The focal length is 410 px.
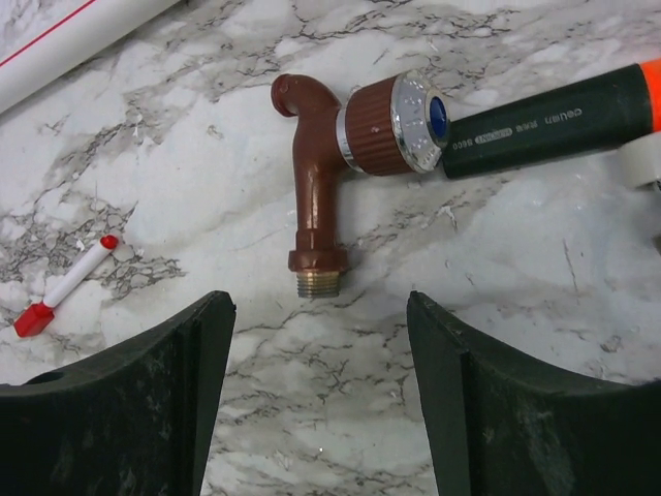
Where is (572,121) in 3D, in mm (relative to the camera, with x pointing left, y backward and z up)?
(-89, -149, 48)

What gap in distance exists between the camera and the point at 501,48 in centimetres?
17.3

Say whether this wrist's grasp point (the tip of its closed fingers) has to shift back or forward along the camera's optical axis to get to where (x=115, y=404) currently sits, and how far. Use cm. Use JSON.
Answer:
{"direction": "back", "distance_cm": 7.8}

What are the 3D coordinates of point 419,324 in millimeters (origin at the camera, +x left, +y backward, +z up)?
(-27, -127, -23)

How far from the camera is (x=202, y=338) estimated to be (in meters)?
0.12

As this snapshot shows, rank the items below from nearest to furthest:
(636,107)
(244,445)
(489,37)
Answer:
(636,107), (489,37), (244,445)

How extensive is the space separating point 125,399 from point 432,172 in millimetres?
151

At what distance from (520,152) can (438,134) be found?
3.6cm

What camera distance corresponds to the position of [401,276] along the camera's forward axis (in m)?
0.19

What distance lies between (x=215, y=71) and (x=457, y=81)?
0.14 metres

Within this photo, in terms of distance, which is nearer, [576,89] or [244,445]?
[576,89]

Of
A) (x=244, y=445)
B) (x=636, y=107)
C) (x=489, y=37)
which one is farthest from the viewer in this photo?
(x=244, y=445)

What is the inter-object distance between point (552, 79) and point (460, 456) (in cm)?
15.3

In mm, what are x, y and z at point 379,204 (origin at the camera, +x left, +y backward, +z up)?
(-22, -193, 22)

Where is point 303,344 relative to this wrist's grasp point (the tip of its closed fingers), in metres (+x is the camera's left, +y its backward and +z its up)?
(0.010, -0.058, -0.028)

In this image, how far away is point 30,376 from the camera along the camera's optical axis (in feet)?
0.95

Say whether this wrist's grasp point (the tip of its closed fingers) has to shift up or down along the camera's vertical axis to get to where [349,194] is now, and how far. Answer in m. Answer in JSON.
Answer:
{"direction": "up", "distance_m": 0.047}

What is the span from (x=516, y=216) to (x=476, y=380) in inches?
4.47

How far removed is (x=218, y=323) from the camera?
0.13m

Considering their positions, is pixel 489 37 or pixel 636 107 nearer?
pixel 636 107

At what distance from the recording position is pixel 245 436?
0.721ft

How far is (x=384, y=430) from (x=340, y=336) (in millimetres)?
49

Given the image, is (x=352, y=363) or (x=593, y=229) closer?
(x=593, y=229)

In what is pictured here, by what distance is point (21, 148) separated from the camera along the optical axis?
0.29 m

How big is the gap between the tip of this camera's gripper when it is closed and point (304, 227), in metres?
0.04

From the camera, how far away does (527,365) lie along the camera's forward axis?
0.08m

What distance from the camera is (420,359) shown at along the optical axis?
12.7 cm
